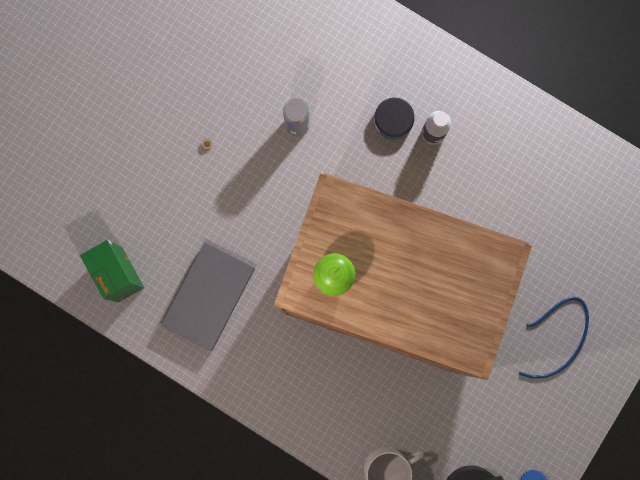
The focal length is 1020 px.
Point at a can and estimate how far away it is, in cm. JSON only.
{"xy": [296, 117], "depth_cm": 205.9}
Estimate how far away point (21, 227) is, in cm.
217.0
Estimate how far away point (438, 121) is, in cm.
205.6
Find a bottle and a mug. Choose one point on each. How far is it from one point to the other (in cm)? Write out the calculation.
Bottle: at (436, 127), depth ≈ 207.4 cm
Mug: at (390, 464), depth ≈ 211.6 cm
Difference in the image plane ≈ 69.9 cm
Depth difference = 211.6 − 207.4 = 4.2 cm
Straight-line distance = √(difference in the image plane² + depth difference²) = √(69.9² + 4.2²) = 70.0 cm
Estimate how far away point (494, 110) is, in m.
2.20
